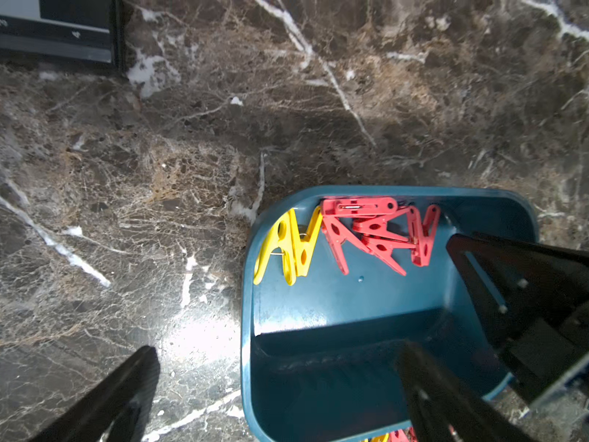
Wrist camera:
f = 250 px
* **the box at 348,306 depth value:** 0.239 m
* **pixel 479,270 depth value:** 0.222 m
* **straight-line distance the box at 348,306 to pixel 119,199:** 0.208 m
